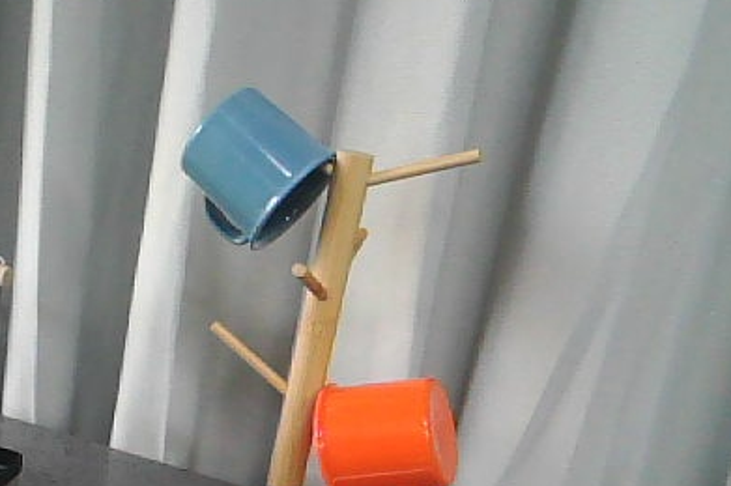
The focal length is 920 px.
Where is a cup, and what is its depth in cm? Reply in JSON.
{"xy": [258, 169], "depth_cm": 51.7}
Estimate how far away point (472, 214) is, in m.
0.64
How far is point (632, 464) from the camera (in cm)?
64.5
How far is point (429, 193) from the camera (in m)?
0.61
